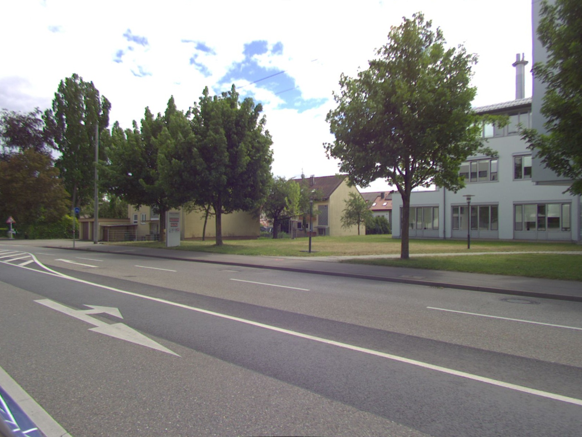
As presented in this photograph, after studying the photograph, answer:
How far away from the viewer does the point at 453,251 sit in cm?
1890

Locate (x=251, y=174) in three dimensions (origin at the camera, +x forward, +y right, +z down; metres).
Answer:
(22.23, -2.43, -2.60)

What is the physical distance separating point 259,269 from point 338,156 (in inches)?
204

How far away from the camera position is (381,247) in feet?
71.5

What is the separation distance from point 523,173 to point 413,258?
25.2 metres

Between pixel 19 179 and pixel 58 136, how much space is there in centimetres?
2041

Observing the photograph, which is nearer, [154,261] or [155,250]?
[154,261]

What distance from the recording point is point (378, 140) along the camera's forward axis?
14.8m

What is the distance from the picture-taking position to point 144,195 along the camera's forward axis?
27814 mm

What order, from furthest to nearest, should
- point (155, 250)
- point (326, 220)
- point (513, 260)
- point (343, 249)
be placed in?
point (326, 220) > point (155, 250) > point (343, 249) > point (513, 260)

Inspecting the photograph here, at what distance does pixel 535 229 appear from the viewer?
2853 cm

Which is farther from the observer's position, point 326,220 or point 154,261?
point 326,220

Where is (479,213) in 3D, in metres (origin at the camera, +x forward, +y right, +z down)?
(36.49, 18.85, -0.47)

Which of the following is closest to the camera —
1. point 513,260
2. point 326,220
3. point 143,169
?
point 513,260

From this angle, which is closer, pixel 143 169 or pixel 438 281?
pixel 438 281

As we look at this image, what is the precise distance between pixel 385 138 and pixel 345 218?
159 feet

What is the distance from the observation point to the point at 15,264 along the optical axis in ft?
47.2

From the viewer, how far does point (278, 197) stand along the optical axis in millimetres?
42122

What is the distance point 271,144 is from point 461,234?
763 inches

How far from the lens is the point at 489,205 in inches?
1337

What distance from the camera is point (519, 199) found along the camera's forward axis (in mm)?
29122

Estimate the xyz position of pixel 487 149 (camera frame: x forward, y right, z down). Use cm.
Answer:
(1537, 832, -285)

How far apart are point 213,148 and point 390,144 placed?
11600 millimetres
